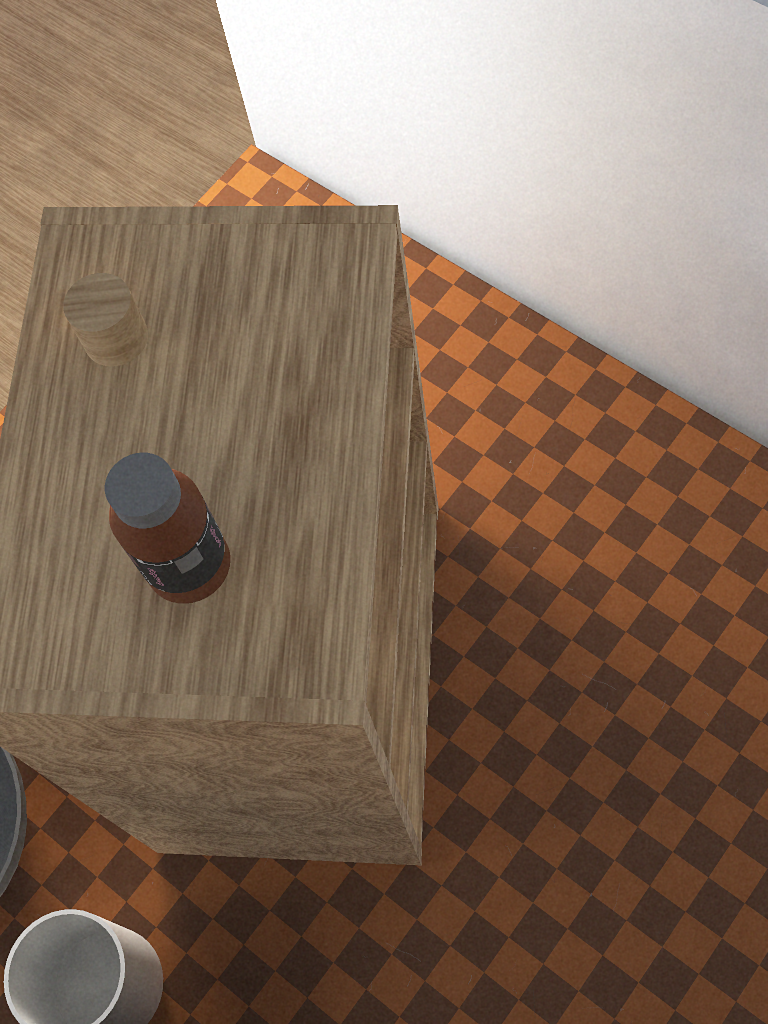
does the cylinder seen at (106, 319) sit further than 340 millimeters away from the lens
Reply YES or NO. YES
I'm trying to figure out if the surface at (269, 342) or the bottle seen at (166, 528) is closer to the camera. Which? Tell me briefly. Looks like the bottle seen at (166, 528).
Is the separation between the surface at (43, 982) and the camera under 2000 millimeters? Reply YES or NO. YES
Pick the farther one: the surface at (50, 696) or the surface at (225, 823). Tell me briefly. I'd go with the surface at (225, 823).
Would you say the surface at (254, 309) lies more than 2000 millimeters from where the camera is? Reply YES or NO. NO
I'd like the distance from the camera to the surface at (173, 527). No need to be exact. Tell me briefly. I'd say 581 millimeters.
